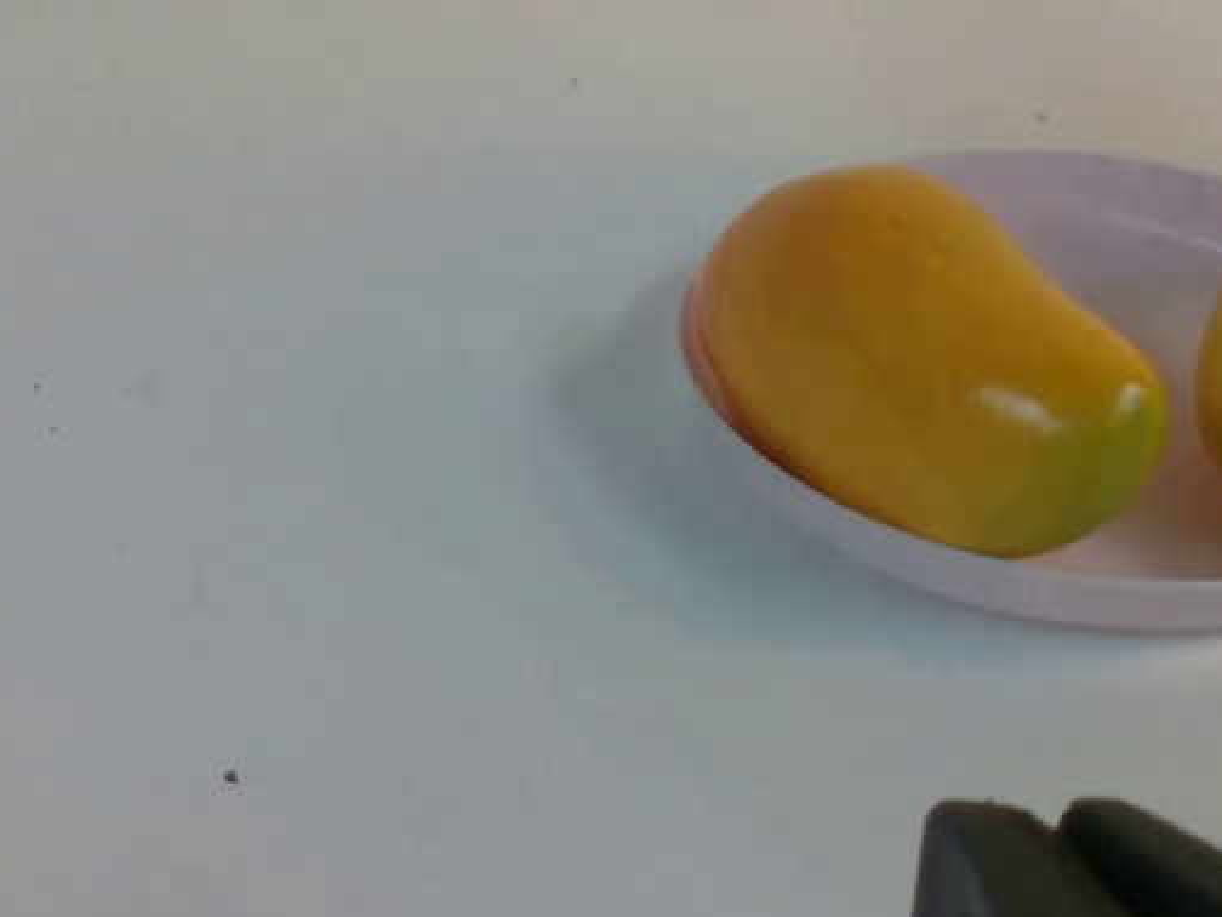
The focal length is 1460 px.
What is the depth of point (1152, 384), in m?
0.27
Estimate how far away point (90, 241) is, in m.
0.45
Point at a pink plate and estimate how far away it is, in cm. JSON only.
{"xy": [1140, 236], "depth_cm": 40.3}
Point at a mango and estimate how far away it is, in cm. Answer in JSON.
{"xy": [898, 352], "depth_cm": 28.5}
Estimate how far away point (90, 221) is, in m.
0.46
